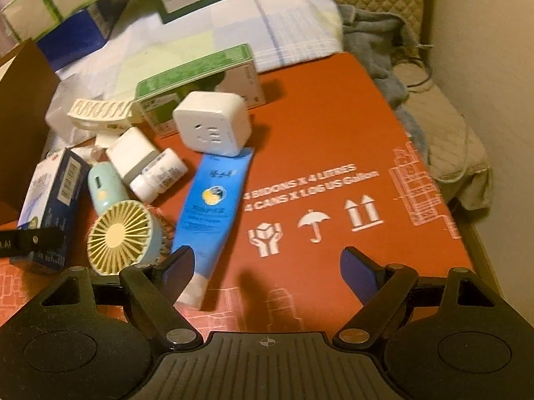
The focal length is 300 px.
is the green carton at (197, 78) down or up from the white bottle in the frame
Up
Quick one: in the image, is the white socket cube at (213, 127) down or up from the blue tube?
Up
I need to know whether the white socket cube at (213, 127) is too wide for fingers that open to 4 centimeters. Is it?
Yes
